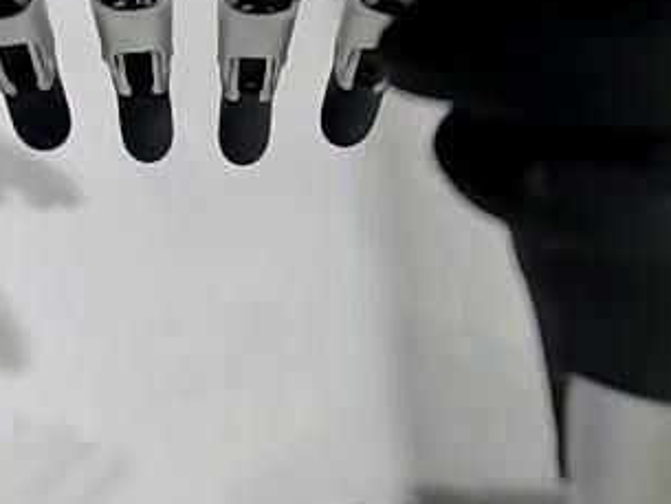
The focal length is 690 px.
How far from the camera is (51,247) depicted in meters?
0.278

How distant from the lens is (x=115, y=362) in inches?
11.59

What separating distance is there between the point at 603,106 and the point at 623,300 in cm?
1.8

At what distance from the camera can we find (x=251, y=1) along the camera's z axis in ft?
0.431

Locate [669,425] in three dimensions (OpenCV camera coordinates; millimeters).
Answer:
(31, 16, 68)

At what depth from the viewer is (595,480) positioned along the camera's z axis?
0.252 feet

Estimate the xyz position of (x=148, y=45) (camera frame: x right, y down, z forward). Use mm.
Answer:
(-42, -46, 152)

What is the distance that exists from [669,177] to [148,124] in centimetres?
14.0

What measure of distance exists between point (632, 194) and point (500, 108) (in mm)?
13

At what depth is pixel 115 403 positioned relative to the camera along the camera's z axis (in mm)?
291

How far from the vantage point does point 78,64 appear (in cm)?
29.9

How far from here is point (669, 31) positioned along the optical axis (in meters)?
0.051

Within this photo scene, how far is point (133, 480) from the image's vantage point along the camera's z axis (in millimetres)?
292

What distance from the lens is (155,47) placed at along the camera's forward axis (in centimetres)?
15.5

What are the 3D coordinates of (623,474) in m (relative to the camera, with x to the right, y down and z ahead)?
(0.029, 0.023, 0.073)
